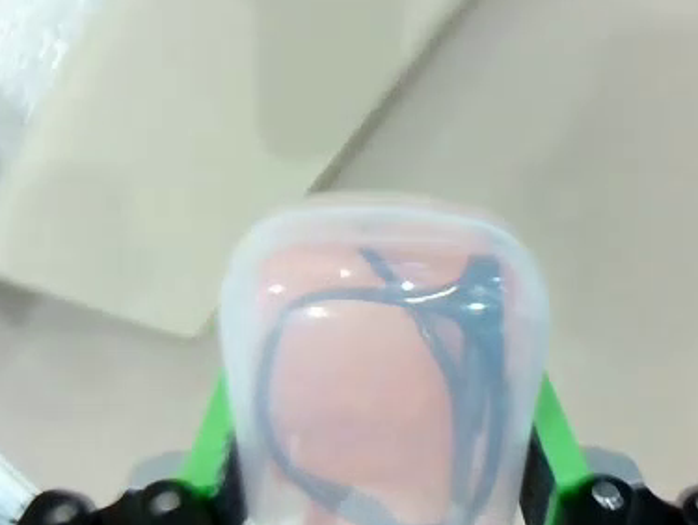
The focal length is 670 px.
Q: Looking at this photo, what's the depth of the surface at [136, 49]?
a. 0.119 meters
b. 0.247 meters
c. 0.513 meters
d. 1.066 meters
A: b
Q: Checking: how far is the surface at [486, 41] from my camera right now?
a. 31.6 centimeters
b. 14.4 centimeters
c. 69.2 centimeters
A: a
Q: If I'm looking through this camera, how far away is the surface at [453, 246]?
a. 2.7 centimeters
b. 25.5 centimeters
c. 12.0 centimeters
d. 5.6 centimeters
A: c
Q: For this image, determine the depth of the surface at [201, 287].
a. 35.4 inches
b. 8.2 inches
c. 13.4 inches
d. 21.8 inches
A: c
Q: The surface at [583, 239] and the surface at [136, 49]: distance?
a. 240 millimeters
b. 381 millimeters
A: a
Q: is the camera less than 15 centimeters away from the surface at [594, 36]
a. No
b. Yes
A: a
